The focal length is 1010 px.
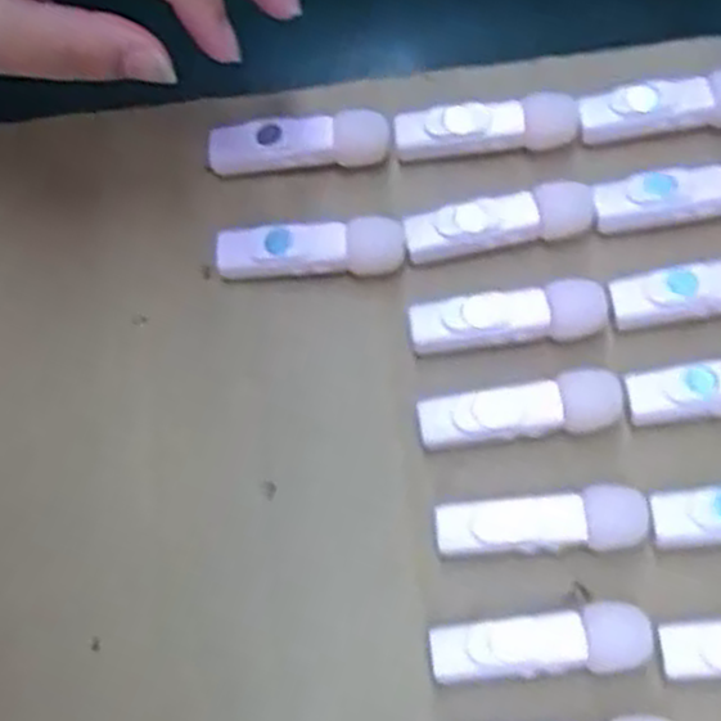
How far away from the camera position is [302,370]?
1.141 feet

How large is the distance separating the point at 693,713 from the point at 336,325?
16.5 cm

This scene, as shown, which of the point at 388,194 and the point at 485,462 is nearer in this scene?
the point at 485,462

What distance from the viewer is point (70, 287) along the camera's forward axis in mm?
360

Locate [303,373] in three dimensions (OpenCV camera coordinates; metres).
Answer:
(-0.019, 0.004, 0.347)

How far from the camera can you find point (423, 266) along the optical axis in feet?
1.156

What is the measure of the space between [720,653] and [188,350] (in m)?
0.194

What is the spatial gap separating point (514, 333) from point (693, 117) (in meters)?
0.102

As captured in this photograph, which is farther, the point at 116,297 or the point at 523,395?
the point at 116,297

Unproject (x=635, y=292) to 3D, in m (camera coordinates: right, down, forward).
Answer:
(0.090, -0.022, 0.334)

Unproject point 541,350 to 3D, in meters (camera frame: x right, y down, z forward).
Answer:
(0.061, -0.004, 0.344)

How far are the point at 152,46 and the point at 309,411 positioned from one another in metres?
0.129

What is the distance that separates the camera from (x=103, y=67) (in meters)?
0.286

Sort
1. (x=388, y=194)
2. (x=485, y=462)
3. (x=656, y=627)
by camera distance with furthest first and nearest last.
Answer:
(x=388, y=194) → (x=485, y=462) → (x=656, y=627)

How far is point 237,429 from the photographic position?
344 millimetres

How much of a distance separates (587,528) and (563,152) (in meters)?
0.136

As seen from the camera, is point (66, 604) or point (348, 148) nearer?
point (66, 604)

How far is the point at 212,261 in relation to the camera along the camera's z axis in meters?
0.361

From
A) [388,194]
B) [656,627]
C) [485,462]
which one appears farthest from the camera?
[388,194]

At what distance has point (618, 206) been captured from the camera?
34.4 centimetres

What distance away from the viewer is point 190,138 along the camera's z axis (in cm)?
37.8

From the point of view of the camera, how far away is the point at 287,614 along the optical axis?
32.5cm

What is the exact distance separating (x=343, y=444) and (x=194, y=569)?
63 millimetres
